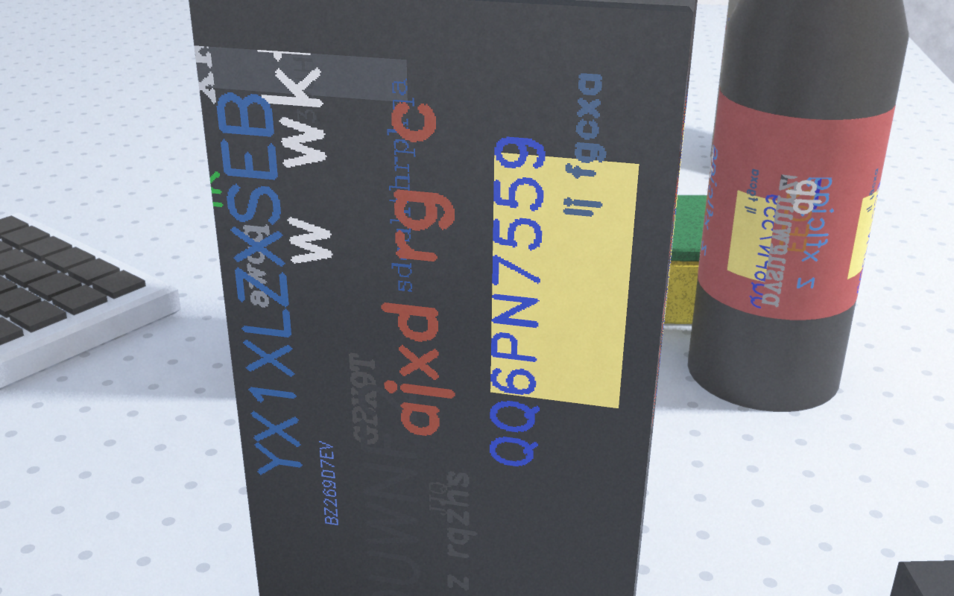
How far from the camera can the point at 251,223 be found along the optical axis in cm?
20.8

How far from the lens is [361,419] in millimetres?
224

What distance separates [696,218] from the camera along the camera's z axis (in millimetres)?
467

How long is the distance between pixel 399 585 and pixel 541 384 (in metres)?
0.068

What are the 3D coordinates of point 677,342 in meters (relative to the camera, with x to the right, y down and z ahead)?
(0.085, 0.019, 0.442)

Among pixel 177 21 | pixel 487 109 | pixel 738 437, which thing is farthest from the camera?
pixel 177 21

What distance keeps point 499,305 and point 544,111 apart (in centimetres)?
4.0

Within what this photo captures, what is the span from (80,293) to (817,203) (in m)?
0.299

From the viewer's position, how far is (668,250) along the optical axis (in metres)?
0.191

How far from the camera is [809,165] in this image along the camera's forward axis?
1.148 feet

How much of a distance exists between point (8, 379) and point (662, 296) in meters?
0.303

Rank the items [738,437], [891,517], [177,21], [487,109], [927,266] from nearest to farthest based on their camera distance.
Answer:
[487,109], [891,517], [738,437], [927,266], [177,21]

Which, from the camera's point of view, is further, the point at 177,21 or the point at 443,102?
the point at 177,21

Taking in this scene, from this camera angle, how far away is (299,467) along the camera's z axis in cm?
23.4

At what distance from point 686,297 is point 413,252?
0.266 m

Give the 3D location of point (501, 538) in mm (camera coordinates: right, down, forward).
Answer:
(6, 53, 230)

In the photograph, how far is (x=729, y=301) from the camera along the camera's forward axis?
0.385 metres

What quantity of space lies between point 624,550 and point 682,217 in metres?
0.267

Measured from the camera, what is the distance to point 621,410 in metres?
0.208

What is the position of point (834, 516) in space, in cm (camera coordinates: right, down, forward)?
(11.7, 7.2, 34.1)

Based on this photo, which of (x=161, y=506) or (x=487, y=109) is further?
(x=161, y=506)

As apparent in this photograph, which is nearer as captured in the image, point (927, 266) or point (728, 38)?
point (728, 38)

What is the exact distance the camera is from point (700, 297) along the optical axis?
402mm
